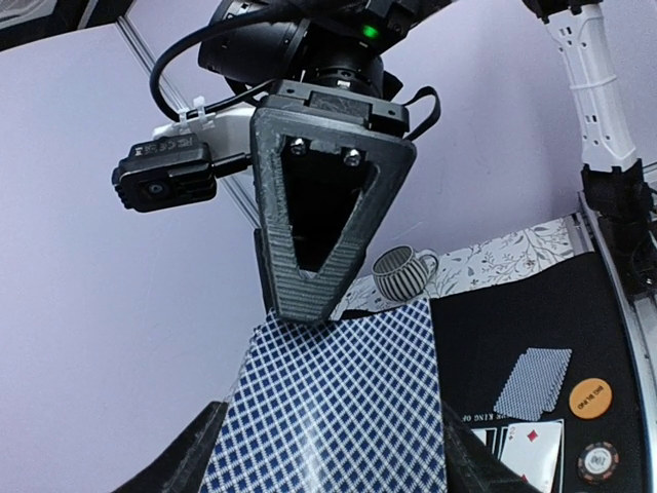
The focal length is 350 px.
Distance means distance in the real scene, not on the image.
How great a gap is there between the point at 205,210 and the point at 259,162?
29.57 inches

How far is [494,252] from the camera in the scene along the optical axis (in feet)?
1.946

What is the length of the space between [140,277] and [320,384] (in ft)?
2.190

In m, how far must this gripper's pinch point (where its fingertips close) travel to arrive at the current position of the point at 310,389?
0.010

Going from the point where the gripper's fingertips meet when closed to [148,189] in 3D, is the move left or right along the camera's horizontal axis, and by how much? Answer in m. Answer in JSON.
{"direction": "left", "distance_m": 0.090}

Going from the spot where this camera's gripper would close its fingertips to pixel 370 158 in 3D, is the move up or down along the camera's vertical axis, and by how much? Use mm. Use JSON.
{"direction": "up", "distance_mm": 82}

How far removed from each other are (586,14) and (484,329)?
0.423 meters

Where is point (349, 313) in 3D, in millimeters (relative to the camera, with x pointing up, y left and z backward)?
(-140, -46, -673)

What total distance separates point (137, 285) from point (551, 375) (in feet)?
2.347

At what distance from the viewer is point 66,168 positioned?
0.566 meters

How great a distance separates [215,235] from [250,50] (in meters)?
0.685

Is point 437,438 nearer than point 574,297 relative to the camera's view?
Yes

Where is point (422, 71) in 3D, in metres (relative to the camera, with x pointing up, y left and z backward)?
(0.313, -0.177, -0.574)

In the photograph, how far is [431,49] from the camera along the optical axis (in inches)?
21.51

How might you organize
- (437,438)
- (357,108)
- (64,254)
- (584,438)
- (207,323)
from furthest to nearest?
(207,323)
(64,254)
(584,438)
(357,108)
(437,438)

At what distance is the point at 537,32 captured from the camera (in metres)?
0.450

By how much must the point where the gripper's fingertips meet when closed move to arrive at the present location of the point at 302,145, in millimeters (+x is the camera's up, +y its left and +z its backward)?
(87, 9, -30)

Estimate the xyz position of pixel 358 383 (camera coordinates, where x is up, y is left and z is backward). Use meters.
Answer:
(-0.040, -0.009, -0.094)

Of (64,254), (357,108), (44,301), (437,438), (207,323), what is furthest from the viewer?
(207,323)

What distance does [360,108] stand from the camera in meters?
0.139

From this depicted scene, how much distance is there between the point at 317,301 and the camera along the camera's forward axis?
0.364 feet

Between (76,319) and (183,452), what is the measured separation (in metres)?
0.631

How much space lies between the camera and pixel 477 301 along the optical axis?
20.29 inches

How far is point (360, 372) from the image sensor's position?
0.321ft

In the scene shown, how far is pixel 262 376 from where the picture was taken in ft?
0.332

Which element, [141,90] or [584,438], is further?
[141,90]

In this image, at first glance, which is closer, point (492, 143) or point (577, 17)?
point (577, 17)
